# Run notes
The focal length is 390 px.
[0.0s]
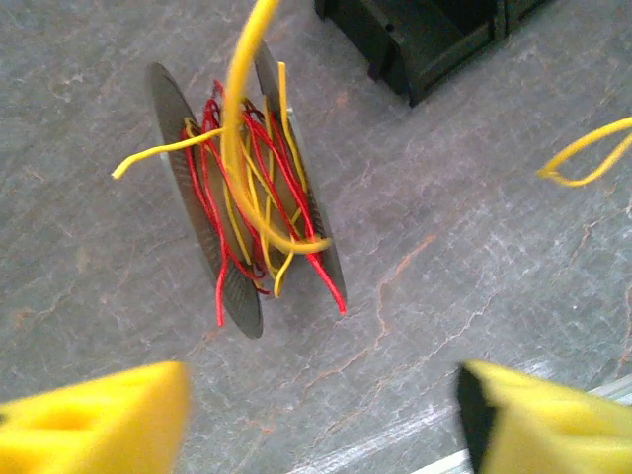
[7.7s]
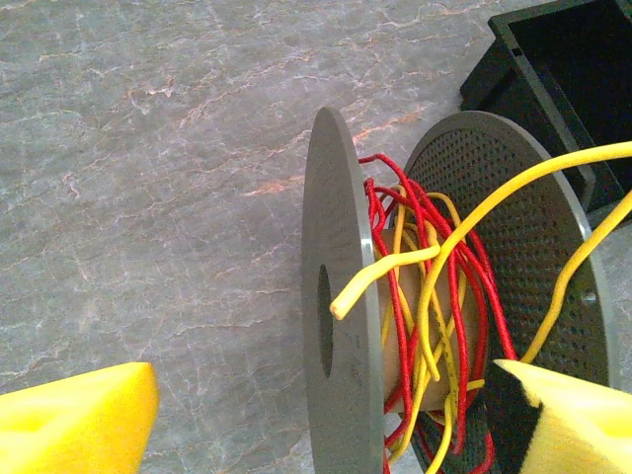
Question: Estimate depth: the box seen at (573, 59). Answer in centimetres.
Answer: 35cm

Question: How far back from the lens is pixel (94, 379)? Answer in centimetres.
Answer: 8cm

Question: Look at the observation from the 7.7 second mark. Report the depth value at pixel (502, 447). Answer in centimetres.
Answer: 8cm

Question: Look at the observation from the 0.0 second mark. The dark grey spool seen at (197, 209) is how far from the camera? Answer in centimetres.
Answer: 21cm

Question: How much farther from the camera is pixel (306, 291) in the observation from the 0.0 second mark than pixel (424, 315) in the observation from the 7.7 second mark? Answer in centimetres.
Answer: 23cm

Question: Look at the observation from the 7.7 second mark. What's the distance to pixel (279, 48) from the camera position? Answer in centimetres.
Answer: 35cm

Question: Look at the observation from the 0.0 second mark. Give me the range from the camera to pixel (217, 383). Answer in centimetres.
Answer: 36cm

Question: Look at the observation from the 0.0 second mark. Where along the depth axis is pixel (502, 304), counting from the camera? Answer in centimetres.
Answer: 37cm

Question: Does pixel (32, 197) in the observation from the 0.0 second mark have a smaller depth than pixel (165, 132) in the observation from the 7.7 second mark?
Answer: no

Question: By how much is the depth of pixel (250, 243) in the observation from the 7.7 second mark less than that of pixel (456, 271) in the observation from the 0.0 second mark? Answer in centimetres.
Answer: 8cm

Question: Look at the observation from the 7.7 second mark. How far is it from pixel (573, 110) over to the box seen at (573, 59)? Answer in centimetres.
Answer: 4cm

